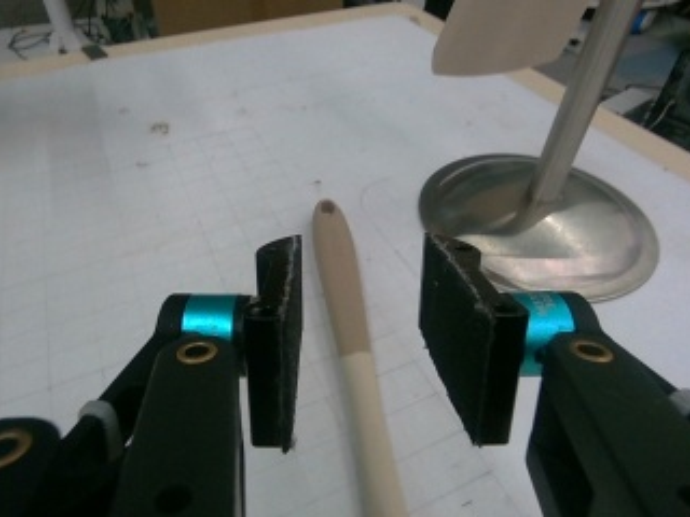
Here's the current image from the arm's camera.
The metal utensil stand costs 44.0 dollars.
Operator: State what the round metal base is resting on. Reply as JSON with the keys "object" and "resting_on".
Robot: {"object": "round metal base", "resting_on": "white table surface"}
Operator: Compute the depth of the handle near (341, 291) in camera coordinates. (in meters) Return JSON.
Robot: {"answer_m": 0.240}
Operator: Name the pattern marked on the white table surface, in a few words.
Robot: Faint grid lines
Operator: From where this photo was taken, how far away is the surface at (203, 343)? (in meters) Return JSON.
Robot: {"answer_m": 0.069}
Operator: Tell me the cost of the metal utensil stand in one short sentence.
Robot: The metal utensil stand costs 44.0 dollars.
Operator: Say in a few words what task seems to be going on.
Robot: Gripper reaching to grasp a utensil handle
Operator: What's the range from the camera to the surface at (434, 151)? (in meters) Return JSON.
Robot: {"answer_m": 0.371}
